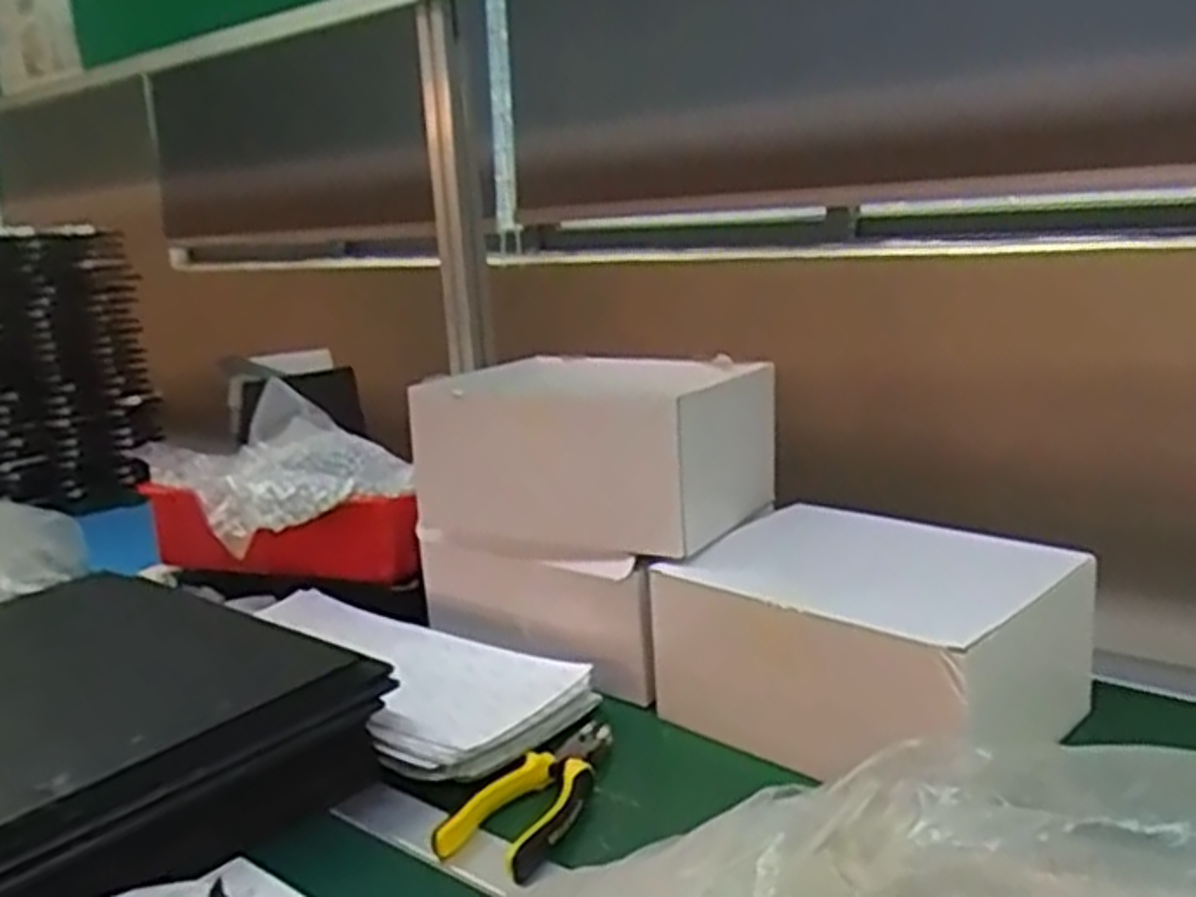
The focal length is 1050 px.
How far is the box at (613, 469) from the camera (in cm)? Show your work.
Edge pixels: (411, 450), (775, 462)
Real size parallel to the image plane ≈ 30.4 cm
Size in the image = √((775 − 411)² + (462 − 450)²) = 364 px
Depth = focal length × real size / size in the image = 1050 × 30.4 / 364 = 87.7 cm
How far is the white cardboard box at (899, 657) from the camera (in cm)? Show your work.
Edge pixels: (651, 640), (1092, 640)
Real size parallel to the image plane ≈ 31.3 cm
Size in the image = 1092 − 651 = 441 px
Depth = focal length × real size / size in the image = 1050 × 31.3 / 441 = 74.5 cm
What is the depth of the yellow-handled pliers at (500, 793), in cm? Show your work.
Edge pixels: (443, 861), (601, 723)
Real size parallel to the image plane ≈ 13.6 cm
Size in the image = √((601 − 443)² + (861 − 723)²) = 210 px
Depth = focal length × real size / size in the image = 1050 × 13.6 / 210 = 68.0 cm
